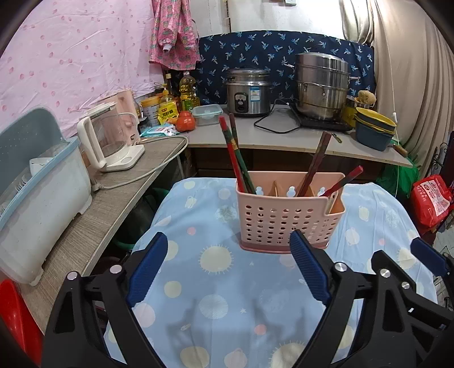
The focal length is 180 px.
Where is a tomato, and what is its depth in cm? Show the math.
Pixel: (186, 122)
Opposite edges: (175, 122), (195, 119)
Size in pixels = √((195 − 175)² + (122 − 119)²) = 20 px
True size ≈ 9.1 cm
Depth = focal length × true size ÷ size in pixels = 180 × 9.1 ÷ 20 = 81.9 cm
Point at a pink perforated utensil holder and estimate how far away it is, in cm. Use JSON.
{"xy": [284, 218], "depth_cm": 25.8}
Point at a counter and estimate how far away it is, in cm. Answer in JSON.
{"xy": [278, 139], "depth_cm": 64.9}
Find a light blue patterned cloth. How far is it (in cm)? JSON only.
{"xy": [221, 283], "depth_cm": 27.5}
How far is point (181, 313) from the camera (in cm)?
22.9
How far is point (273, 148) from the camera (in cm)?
61.2
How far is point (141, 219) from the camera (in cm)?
58.8
